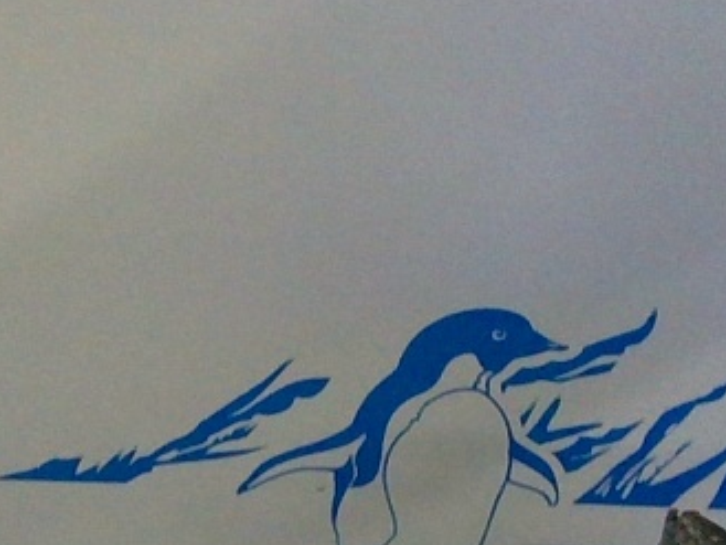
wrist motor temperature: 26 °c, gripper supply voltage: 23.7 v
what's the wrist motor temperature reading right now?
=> the wrist motor is reading 26 °c.
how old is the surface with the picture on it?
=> can't tell from the photo
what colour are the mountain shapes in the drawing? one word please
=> blue
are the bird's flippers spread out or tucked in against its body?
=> they're spread out away from its body.
Which is closest to the camera between the point at x=466, y=506 and the point at x=226, y=159? Answer in a sentence.
=> Weighing the point at x=466, y=506 against the point at x=226, y=159 for camera distance, the nearer is the point at x=226, y=159.
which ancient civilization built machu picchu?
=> the inca
